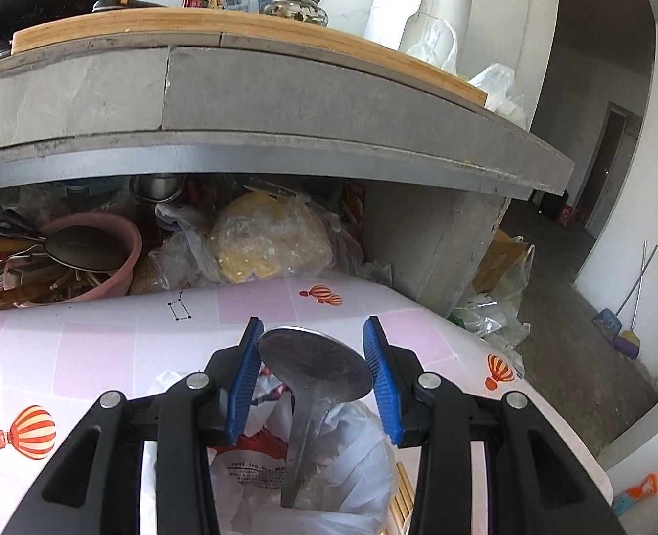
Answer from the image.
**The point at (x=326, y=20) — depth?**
41.2 cm

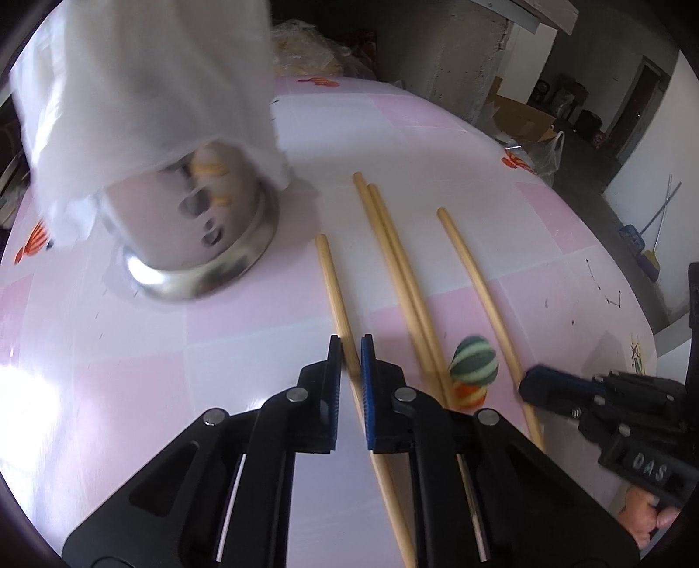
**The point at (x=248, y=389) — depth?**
11.5 cm

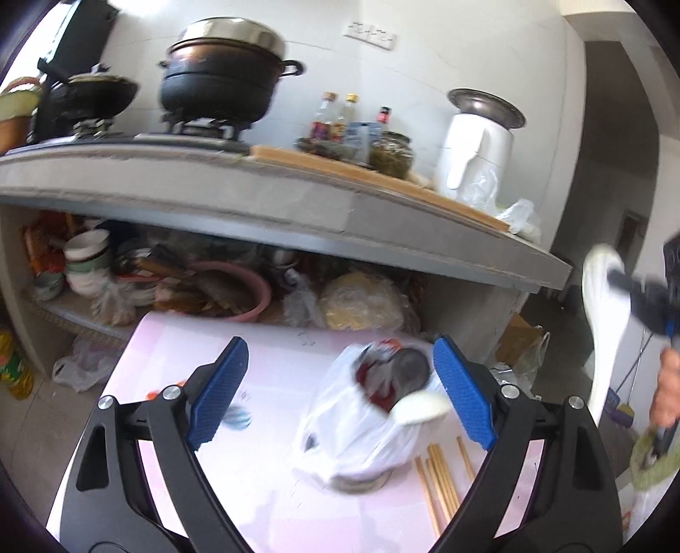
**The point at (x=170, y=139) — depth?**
34.2 cm

